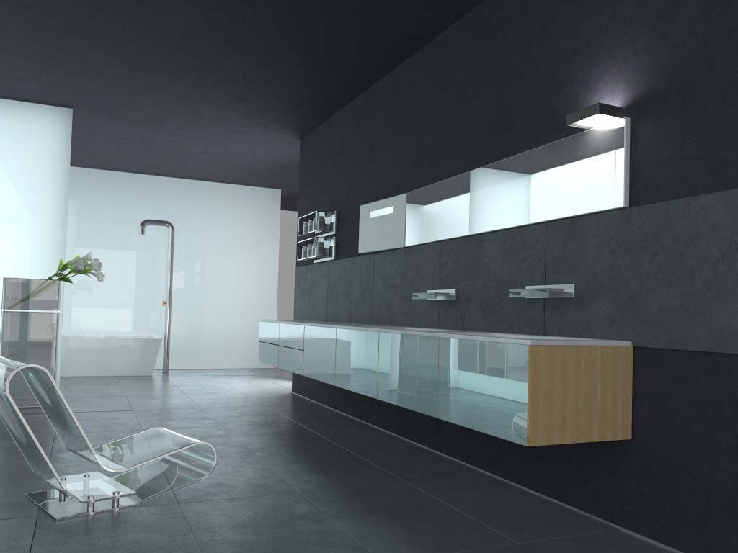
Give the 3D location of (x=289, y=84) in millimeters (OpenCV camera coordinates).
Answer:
(-908, -2350, 7288)

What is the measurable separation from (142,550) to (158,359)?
9.72 m

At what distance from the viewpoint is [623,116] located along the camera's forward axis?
150 inches

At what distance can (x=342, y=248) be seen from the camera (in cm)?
787

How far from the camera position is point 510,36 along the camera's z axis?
4.88m

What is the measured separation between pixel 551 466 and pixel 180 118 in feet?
22.4

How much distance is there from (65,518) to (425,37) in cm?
488

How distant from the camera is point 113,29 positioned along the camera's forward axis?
19.6 feet

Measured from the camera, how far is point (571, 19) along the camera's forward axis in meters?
4.26

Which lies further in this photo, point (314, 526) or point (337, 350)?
point (337, 350)

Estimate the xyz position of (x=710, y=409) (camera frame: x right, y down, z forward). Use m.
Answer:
(1.71, 0.60, 3.20)

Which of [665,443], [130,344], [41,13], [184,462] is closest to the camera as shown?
[665,443]

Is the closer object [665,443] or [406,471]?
[665,443]

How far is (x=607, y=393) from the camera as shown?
11.7ft

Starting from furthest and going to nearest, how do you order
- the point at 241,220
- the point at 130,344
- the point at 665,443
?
the point at 241,220
the point at 130,344
the point at 665,443

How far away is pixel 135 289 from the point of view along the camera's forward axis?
12.2 metres

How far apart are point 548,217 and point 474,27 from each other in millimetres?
2016

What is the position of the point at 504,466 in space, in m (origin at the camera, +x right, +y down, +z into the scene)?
(1.00, 1.30, 4.72)

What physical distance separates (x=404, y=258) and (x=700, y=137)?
330 cm

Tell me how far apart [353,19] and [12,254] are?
17.5 ft

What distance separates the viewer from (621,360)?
11.9ft

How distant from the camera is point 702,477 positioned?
3.23 metres

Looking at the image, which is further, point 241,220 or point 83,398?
point 241,220
